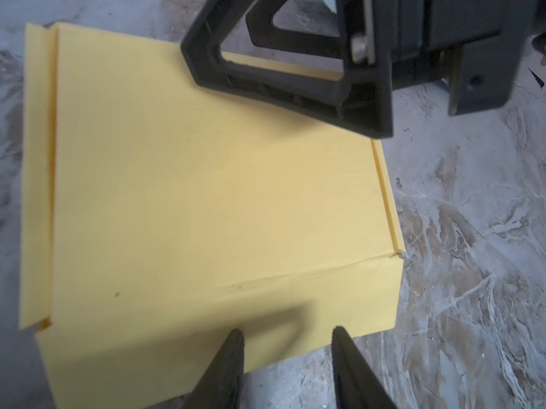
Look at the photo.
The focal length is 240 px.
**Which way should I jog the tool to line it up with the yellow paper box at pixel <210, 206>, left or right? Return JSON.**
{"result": "left"}

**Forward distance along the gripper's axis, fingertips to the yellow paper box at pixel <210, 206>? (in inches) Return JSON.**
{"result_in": 1}

